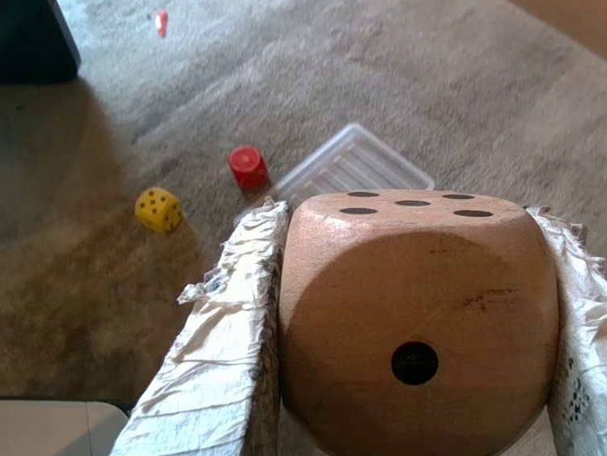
From where the picture was taken, the yellow die is about 772 mm away.
The true width of the yellow die is 71 mm.
